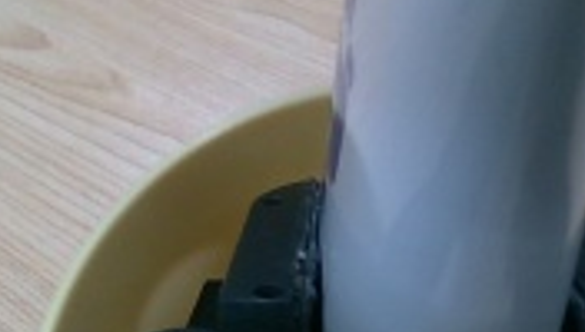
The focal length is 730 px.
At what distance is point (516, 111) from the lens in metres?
0.054

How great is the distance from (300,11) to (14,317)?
0.447 ft

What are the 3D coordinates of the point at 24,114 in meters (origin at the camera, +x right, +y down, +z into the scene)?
(-0.087, -0.016, 0.245)

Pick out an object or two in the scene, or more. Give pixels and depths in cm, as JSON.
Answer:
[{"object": "white tube", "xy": [463, 170], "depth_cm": 5.7}]

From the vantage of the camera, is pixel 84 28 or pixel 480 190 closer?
pixel 480 190

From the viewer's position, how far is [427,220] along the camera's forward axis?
0.061 meters

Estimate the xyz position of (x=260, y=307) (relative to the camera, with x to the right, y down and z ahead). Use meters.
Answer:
(-0.003, 0.015, 0.076)

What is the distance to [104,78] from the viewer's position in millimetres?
251

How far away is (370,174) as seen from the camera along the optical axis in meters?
0.063

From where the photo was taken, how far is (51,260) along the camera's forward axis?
0.213 metres

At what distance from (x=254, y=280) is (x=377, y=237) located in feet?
0.067

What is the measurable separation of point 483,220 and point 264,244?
0.035m

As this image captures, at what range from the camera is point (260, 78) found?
0.799ft

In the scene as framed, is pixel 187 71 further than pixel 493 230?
Yes

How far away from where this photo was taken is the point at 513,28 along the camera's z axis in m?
0.051

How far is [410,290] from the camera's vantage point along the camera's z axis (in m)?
0.065

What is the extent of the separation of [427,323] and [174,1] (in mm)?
223
